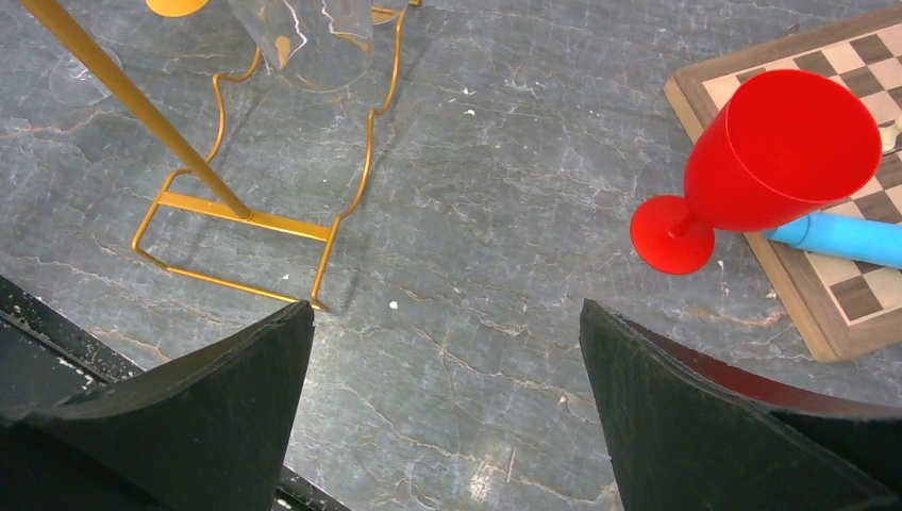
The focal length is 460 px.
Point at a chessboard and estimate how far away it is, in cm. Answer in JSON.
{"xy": [840, 293], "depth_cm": 36.6}
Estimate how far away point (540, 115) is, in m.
0.449
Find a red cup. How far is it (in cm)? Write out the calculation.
Pixel: (784, 157)
Opposite edges: (633, 218), (864, 106)
Span in pixels = sqrt((864 - 633)^2 + (218 - 106)^2) = 257 px
Actual span: about 17.7 cm
Depth = focal length * actual span / span in pixels = 460 * 17.7 / 257 = 31.7 cm
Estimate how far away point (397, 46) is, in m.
0.468
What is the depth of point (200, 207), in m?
0.367
